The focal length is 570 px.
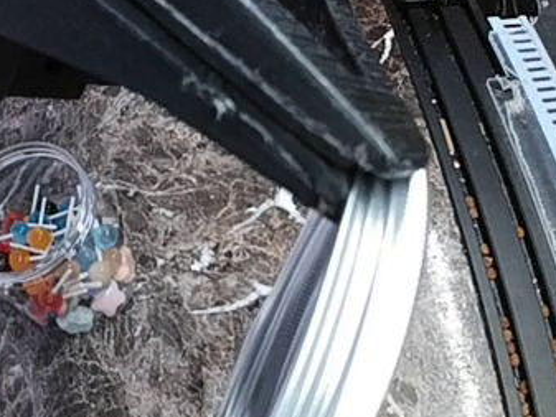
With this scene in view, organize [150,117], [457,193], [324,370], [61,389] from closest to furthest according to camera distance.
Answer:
[324,370] < [61,389] < [457,193] < [150,117]

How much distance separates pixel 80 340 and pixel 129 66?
1.000 ft

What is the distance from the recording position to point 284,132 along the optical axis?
0.076m

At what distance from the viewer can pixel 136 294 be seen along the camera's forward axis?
358 mm

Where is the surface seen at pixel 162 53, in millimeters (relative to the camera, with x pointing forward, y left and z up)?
(76, 16, 22)

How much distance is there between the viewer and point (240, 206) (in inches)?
15.17

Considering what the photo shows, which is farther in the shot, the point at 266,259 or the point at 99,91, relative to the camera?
the point at 99,91

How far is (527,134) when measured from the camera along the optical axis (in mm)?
394

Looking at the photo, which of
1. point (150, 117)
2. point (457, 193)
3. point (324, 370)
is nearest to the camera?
point (324, 370)

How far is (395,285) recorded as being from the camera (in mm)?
69

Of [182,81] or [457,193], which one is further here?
[457,193]

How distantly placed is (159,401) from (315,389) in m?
0.282

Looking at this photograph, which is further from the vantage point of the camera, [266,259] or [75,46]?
[266,259]

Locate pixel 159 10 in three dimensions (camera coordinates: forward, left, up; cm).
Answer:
(7.5, 1.7, 2.8)

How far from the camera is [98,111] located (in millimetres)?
437

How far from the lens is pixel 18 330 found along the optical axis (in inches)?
13.74

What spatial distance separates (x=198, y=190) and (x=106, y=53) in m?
0.317

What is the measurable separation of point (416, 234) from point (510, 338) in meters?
0.299

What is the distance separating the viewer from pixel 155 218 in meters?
0.385

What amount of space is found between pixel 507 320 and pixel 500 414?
2.42 inches

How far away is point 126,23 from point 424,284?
30.3 cm

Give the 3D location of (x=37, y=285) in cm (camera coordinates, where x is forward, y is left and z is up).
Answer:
(30.5, 13.8, -4.6)

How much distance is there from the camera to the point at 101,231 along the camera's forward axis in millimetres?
321
